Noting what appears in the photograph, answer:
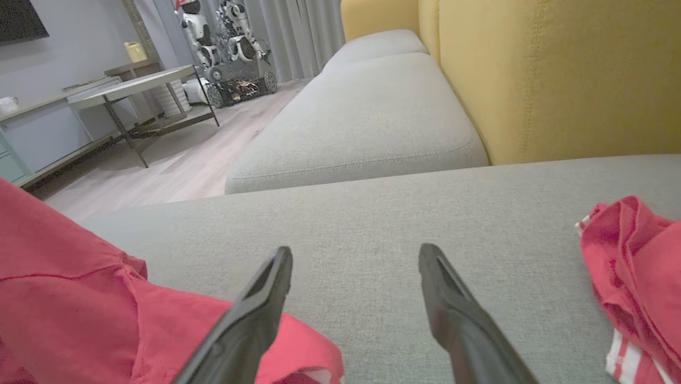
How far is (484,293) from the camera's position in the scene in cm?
23.3

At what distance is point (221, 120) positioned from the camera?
109.96 inches

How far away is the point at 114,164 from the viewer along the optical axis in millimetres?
2328

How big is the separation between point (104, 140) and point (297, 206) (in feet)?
8.804

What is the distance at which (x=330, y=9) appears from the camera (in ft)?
11.473

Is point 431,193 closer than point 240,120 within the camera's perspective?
Yes

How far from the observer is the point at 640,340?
0.164m

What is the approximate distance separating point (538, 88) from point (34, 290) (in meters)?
0.588

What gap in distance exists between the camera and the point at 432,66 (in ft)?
3.952

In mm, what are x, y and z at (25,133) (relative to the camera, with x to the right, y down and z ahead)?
(-1911, -359, 1938)

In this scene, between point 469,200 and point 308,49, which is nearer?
point 469,200

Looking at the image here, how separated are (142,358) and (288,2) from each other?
3.953m

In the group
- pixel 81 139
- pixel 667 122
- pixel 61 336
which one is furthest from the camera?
pixel 81 139

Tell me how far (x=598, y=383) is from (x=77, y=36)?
3756 mm

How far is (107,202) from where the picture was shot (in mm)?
1689

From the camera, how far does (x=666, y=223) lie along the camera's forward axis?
0.754ft

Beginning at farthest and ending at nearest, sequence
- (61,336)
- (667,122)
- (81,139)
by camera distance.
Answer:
(81,139) → (667,122) → (61,336)

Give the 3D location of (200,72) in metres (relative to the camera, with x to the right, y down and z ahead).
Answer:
(-1.525, -1.282, 3.618)

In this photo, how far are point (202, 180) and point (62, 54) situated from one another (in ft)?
6.676

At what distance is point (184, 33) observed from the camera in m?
3.761

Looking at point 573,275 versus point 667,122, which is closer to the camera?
point 573,275

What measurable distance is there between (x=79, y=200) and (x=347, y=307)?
2.165 metres

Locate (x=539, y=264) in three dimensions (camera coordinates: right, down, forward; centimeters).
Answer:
(16.4, 5.9, 24.6)
